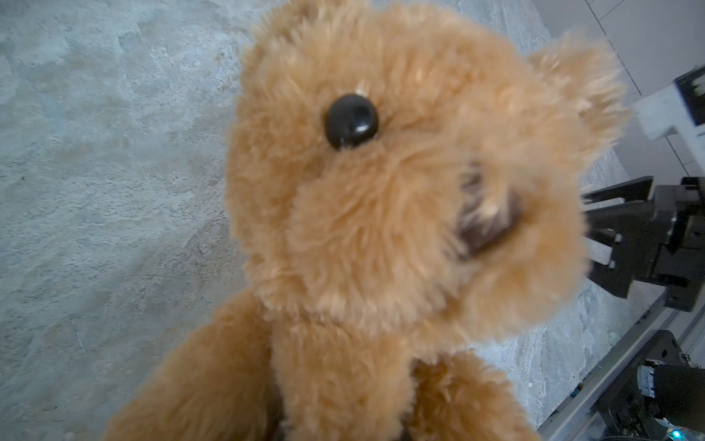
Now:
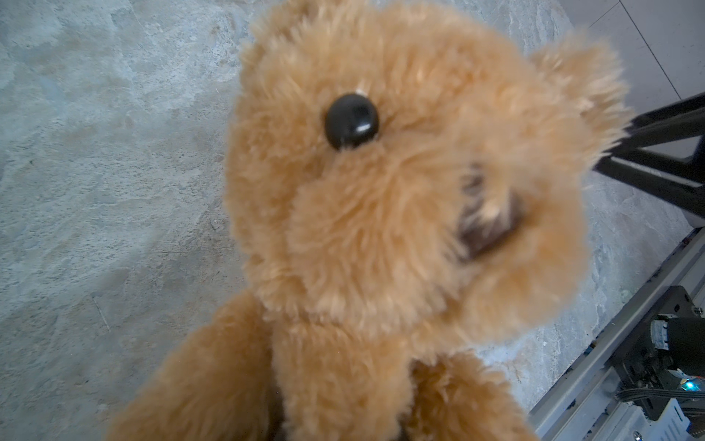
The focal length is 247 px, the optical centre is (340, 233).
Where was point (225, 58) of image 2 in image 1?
[227, 84]
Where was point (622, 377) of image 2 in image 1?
[608, 424]
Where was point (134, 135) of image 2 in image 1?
[130, 155]
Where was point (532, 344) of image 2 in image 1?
[517, 384]
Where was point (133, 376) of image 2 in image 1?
[105, 404]
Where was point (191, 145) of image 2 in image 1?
[185, 168]
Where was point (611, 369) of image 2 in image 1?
[597, 415]
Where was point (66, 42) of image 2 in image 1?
[71, 62]
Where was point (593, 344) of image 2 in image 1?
[579, 386]
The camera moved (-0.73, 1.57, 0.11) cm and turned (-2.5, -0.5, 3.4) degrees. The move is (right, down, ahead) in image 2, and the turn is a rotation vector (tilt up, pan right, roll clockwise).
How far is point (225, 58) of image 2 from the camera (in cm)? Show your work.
In image 1: (227, 84)
Lens distortion: small, but non-square pixels can throw off triangulation
Depth ≈ 23.2 cm
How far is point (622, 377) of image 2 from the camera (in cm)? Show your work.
In image 1: (608, 424)
Lens distortion: small, but non-square pixels can throw off triangulation
Depth ≈ 28.7 cm
